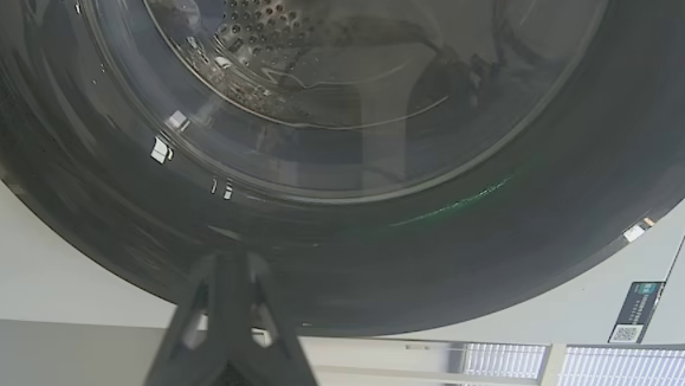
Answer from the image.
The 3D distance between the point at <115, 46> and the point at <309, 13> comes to 0.122 meters.
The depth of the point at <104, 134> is 0.345 meters.
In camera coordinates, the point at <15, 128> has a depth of 0.320 meters.
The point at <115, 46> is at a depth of 0.337 meters.
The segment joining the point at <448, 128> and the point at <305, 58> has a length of 0.099 meters.
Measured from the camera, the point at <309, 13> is 0.350 meters away.
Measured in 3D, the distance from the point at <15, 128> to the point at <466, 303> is 0.307 meters.
